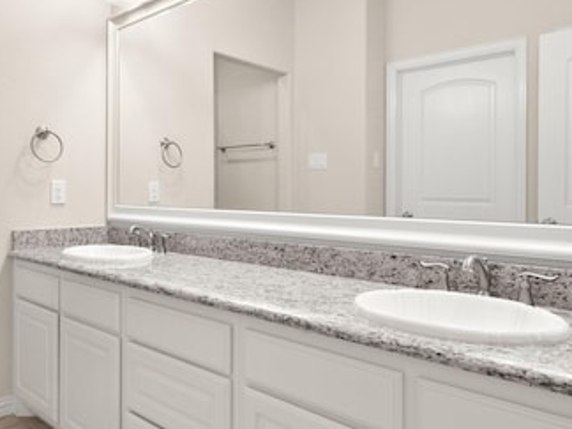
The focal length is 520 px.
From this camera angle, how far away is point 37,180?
94.4 inches

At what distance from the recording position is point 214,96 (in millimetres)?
2263

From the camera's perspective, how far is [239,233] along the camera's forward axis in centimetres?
213

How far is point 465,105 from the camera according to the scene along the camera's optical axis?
5.11 feet

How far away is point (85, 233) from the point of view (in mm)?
2590

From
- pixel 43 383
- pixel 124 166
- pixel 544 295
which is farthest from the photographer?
pixel 124 166

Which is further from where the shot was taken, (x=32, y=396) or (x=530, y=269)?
(x=32, y=396)

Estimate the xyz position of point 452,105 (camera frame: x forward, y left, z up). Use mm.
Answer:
(1584, -483, 325)

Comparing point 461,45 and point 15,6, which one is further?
point 15,6

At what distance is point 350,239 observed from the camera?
1.78 metres

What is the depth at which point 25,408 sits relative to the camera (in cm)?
234

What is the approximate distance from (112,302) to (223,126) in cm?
91

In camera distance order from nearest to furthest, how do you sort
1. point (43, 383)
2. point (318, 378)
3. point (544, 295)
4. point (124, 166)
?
1. point (318, 378)
2. point (544, 295)
3. point (43, 383)
4. point (124, 166)

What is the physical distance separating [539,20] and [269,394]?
119 cm

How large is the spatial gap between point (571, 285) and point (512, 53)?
625 mm

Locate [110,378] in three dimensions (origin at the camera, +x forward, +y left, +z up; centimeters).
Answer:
(172, 60, -56)

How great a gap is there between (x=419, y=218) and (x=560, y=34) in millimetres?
610

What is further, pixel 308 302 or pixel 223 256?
pixel 223 256

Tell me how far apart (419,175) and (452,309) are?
1.49ft

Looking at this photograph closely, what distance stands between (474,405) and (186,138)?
1783 mm

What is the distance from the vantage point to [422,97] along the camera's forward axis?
164cm

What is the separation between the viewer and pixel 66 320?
195 centimetres

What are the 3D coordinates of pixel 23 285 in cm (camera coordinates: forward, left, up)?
(224, 119, -32)
